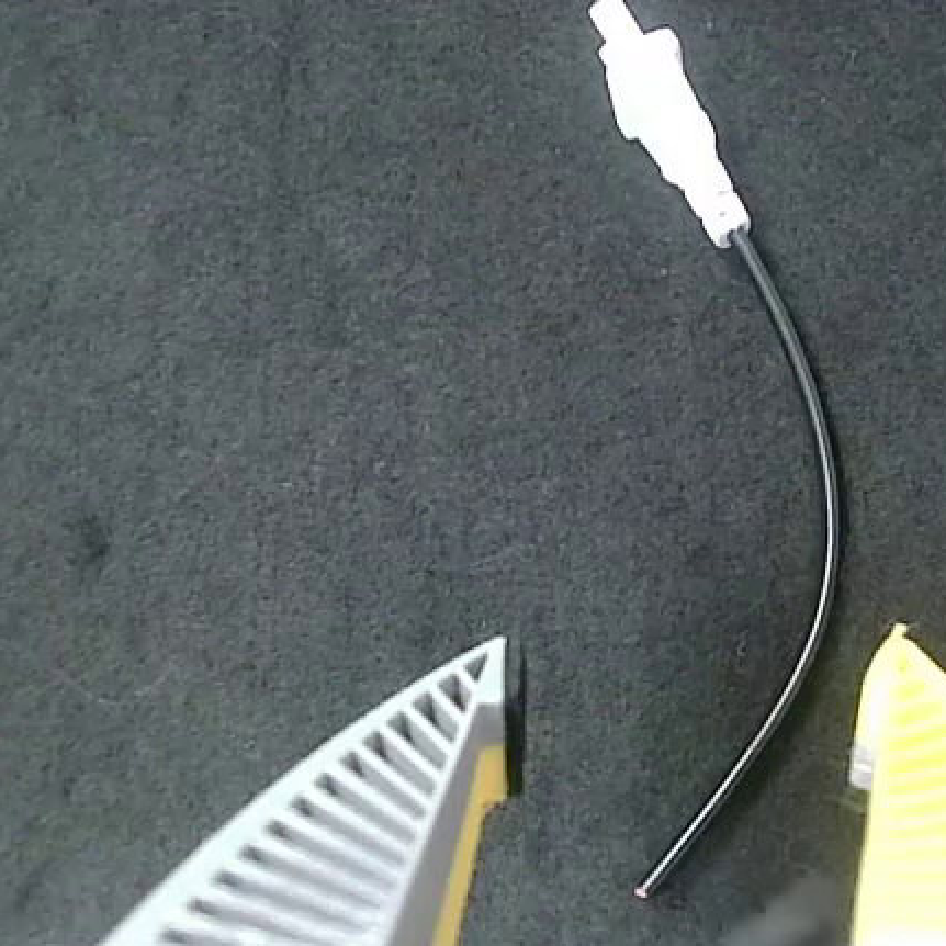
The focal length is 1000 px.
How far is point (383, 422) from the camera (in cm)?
19.0
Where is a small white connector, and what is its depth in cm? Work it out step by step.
Location: (657, 104)
Endpoints: (627, 137), (701, 108)
Size in pixels = √((701 − 627)² + (137 − 108)²) = 79 px
True size ≈ 1.5 cm
Depth = focal length × true size ÷ size in pixels = 1000 × 1.5 ÷ 79 = 19.0 cm
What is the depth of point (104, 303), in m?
0.207
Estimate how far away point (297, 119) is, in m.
0.213
